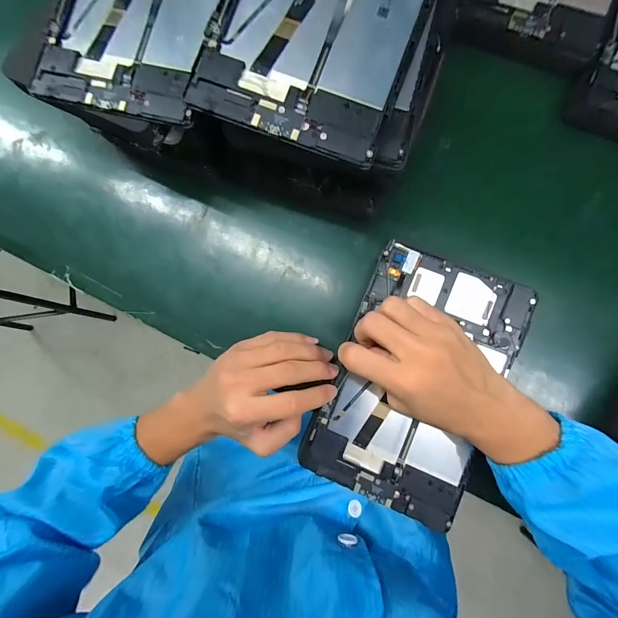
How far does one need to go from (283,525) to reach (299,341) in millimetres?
191

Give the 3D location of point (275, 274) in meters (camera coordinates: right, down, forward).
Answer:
(-0.038, -0.039, 0.350)

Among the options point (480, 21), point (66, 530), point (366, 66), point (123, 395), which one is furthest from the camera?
point (123, 395)

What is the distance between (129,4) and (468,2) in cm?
33.6

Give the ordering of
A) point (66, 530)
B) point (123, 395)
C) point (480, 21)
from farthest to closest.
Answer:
1. point (123, 395)
2. point (480, 21)
3. point (66, 530)

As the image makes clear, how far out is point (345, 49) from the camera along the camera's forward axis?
0.234 m

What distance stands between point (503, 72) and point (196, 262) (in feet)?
1.283

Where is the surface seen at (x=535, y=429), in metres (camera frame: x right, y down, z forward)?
(0.179, 0.095, 0.247)

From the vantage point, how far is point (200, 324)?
0.354m

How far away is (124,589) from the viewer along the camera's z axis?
0.217m

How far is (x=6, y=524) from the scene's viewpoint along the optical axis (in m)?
0.261

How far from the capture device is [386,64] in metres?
0.232

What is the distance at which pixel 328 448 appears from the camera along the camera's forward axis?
11.94 inches

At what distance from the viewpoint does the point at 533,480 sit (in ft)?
0.784

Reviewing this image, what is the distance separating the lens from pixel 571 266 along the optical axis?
0.335 m

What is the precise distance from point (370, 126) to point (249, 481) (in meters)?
0.431

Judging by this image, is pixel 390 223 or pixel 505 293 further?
pixel 390 223

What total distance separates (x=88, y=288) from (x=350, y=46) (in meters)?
0.363

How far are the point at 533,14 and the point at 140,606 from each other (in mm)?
624

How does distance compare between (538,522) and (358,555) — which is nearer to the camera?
(538,522)

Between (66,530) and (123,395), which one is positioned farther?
(123,395)

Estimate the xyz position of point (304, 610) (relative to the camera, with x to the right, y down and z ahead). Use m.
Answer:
(-0.004, 0.226, 0.232)

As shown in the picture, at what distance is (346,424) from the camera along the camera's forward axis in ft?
0.998
